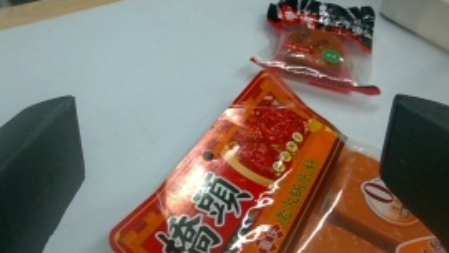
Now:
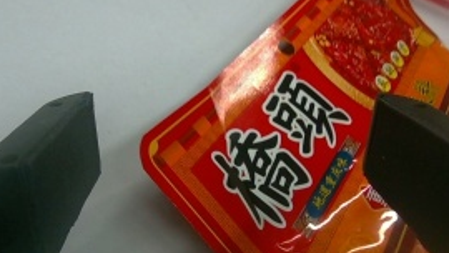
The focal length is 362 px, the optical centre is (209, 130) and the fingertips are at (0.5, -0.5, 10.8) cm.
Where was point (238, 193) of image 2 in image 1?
out of view
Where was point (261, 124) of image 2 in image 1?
[190, 209]
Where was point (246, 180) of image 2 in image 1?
[180, 246]
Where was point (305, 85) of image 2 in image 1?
[220, 179]
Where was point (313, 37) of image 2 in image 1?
[227, 144]
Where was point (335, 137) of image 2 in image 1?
[240, 210]
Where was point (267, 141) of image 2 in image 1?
[194, 220]
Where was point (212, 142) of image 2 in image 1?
[156, 226]
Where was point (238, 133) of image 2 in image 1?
[175, 218]
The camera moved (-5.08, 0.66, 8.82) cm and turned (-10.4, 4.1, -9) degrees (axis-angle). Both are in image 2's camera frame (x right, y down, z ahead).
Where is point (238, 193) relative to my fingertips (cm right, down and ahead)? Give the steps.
Same point in image 1: out of view, so can't triangulate
Depth by eye ≈ 11.4 cm
Right of the camera = (x − centre x) × depth / focal length = (238 − 209) × 11.4 / 362 = 0.9 cm
Down from the camera = (y − centre y) × depth / focal length = (193 − 130) × 11.4 / 362 = 2.0 cm
From the fingertips = (right, down, depth) − fingertips = (0.9, 2.0, 11.4) − (0.5, -0.5, 10.8) = (0.4, 2.5, 0.6) cm
Would closing now pinch that exact spot? no
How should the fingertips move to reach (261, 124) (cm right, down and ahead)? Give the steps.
Same point in image 1: (190, 209)
Lens distortion: small
Without the rotation = (190, 209) rotated by (10.4, -4.1, 9) degrees = (158, 137)
Shift in x = 158 − 261 = -103 px
Pixels from centre = 158 − 209 = -51 px
Depth = (focal length × move right − pixels from centre × move ahead) / shift = (362 × (-5.08) − (-51) × 8.82) / (-103) = (-1838.96 − (-449.82)) / (-103) = -1389.14 / (-103) = 13.5 cm
Right of the camera = (x − centre x) × depth / focal length = (261 − 209) × 13.5 / 362 = 1.9 cm
Down from the camera = (y − centre y) × depth / focal length = (124 − 130) × 13.5 / 362 = -0.2 cm
From the fingertips = (right, down, depth) − fingertips = (1.9, -0.2, 13.5) − (0.5, -0.5, 10.8) = (1.4, 0.3, 2.7) cm
Would closing now pinch that exact spot? no
